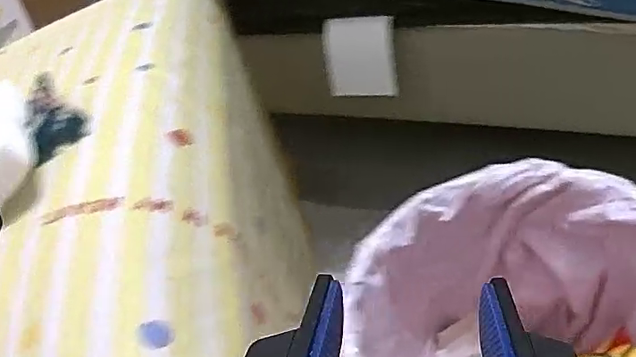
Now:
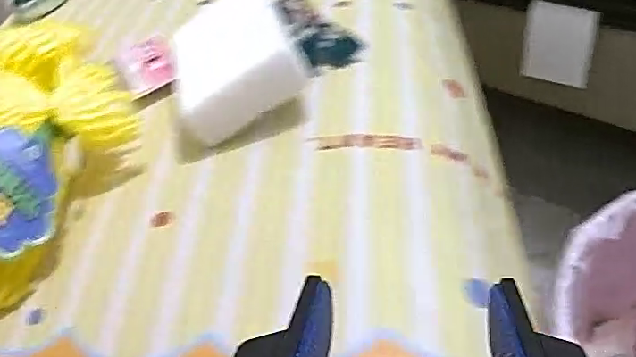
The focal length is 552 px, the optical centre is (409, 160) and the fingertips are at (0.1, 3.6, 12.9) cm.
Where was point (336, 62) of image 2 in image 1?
[71, 139]
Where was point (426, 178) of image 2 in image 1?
[122, 233]
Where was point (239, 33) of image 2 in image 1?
out of view
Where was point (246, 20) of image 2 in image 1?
out of view
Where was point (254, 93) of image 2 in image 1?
out of view
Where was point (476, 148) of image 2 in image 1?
[192, 192]
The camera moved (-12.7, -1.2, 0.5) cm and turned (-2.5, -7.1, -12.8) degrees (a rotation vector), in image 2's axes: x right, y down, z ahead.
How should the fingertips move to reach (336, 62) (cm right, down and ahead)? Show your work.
Match in image 1: (71, 139)
Lens distortion: too large to triangulate
Depth ≈ 33.0 cm
Right of the camera ≈ -4.5 cm
Down from the camera ≈ -6.0 cm
From the fingertips = (right, down, depth) - fingertips = (-4.5, -6.0, 33.0) - (0.1, 3.6, 12.9) = (-4.6, -9.6, 20.1) cm
Between the fingers? no
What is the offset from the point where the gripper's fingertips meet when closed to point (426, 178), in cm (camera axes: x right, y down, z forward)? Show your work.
Match in image 1: (122, 233)
Lens distortion: too large to triangulate
Depth ≈ 26.6 cm
Right of the camera = (x - centre x) × depth / focal length = (426 - 409) × 26.6 / 552 = 0.8 cm
Down from the camera = (y - centre y) × depth / focal length = (178 - 160) × 26.6 / 552 = 0.9 cm
From the fingertips = (right, down, depth) - fingertips = (0.8, 0.9, 26.6) - (0.1, 3.6, 12.9) = (0.7, -2.7, 13.7) cm
Between the fingers? no
